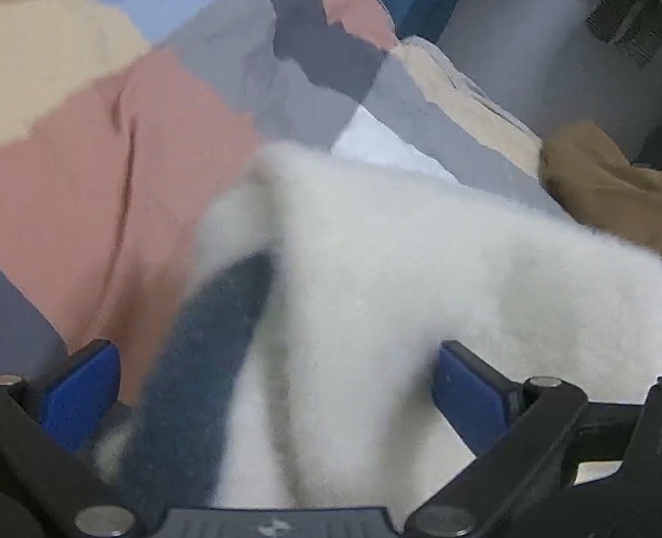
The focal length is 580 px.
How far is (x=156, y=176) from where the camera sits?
0.963ft

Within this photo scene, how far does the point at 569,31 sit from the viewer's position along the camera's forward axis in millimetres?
2082

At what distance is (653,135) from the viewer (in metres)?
2.101

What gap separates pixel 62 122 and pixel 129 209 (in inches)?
2.89

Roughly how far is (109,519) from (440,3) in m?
2.363

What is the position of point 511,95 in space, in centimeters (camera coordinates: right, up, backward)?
(77.0, 71.4, -228.7)

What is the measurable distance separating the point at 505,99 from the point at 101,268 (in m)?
2.337

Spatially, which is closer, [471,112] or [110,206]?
[110,206]

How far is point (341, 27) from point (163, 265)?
502 millimetres

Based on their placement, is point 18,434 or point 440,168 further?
point 440,168

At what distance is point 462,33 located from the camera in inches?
87.63

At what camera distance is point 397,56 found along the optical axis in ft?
2.214

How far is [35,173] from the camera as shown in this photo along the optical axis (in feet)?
0.817

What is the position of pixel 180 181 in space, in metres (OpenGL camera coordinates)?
(-0.080, 0.047, -0.302)

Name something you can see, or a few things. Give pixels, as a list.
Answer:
- fluffy white garment [433, 287]
- dark blue band [201, 372]

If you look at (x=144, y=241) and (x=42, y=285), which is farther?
(x=144, y=241)

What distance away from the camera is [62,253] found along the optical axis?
22.8 cm

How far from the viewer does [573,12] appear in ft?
6.698
